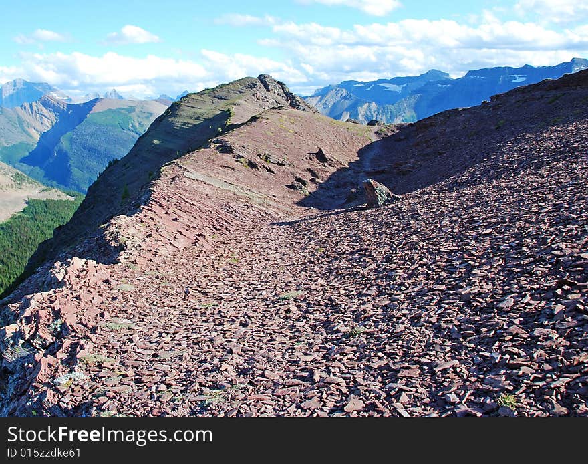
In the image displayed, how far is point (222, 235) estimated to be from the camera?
853 inches

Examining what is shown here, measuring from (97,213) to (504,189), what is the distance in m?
41.7

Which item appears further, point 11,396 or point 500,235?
point 500,235

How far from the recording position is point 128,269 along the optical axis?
14.9 m

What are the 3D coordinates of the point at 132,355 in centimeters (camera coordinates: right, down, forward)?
(-353, 270, 953)

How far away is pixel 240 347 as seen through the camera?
31.4 ft

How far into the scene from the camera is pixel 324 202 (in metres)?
33.7

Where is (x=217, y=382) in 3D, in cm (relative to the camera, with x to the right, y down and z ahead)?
(-142, 279, 809)

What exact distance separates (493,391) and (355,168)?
39776 mm

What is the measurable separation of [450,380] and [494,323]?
72.9 inches

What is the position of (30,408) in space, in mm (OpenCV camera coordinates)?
(-4832, 3240, 7984)

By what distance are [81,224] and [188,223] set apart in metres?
33.2

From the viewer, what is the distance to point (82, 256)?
1733 centimetres

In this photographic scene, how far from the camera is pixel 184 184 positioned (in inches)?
1021

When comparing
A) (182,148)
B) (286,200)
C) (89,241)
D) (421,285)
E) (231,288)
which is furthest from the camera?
(182,148)

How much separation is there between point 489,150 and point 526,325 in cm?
2417

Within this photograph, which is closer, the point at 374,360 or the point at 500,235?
the point at 374,360

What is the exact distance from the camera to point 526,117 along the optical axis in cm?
3791

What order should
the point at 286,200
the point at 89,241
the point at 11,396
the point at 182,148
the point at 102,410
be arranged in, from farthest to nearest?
the point at 182,148, the point at 286,200, the point at 89,241, the point at 11,396, the point at 102,410

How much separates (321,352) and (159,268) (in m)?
8.72

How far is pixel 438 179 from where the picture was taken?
27.1 meters

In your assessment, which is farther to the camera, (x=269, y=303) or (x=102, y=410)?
(x=269, y=303)

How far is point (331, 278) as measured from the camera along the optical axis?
13.5m
